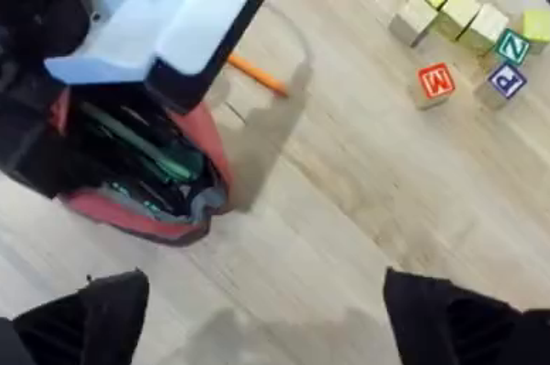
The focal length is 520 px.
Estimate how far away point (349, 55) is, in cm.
51.9
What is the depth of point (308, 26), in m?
0.520
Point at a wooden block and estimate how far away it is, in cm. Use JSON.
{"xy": [431, 89], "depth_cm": 48.9}
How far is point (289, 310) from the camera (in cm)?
49.0
